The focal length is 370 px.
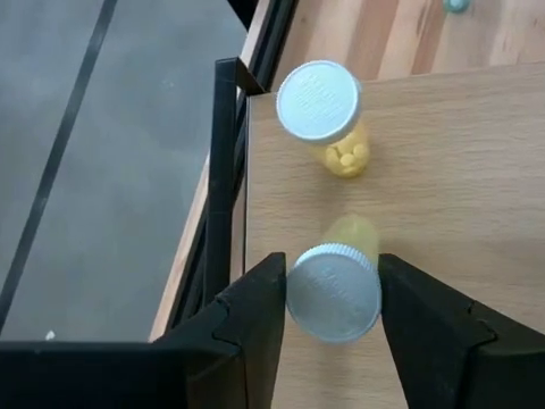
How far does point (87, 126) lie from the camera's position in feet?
5.293

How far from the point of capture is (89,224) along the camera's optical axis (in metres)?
1.534

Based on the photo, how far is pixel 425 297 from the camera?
72 millimetres

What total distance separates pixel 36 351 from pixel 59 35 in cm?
211.3

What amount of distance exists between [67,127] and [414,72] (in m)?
1.697

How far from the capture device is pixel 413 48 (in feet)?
0.986

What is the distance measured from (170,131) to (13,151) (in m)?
0.833

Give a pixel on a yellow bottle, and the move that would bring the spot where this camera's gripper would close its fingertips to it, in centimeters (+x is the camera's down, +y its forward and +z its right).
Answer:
(335,283), offset (0.0, -1.5, -0.4)

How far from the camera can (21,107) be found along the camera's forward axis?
1777mm

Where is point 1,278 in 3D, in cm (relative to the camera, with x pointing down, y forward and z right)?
(31.9, 166.5, -115.5)

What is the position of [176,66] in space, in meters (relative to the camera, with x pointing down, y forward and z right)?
(-0.547, 1.494, -0.376)

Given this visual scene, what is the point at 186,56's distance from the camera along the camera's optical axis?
1483mm

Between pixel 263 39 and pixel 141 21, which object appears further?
pixel 141 21

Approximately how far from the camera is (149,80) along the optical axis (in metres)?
1.532

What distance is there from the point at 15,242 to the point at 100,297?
525 millimetres

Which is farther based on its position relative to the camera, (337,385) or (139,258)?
(139,258)

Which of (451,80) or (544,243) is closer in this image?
(544,243)

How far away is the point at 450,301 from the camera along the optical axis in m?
0.070
